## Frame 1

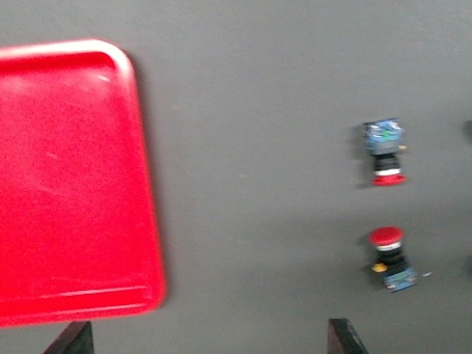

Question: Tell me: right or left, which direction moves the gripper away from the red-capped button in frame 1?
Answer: Left

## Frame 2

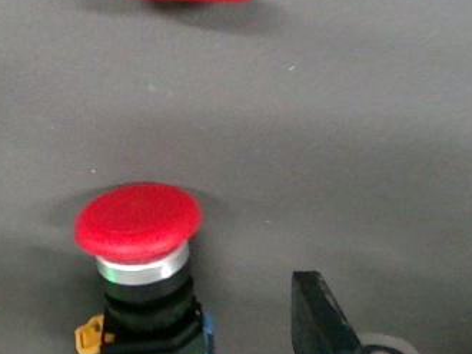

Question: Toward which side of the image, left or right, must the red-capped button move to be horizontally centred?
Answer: Right

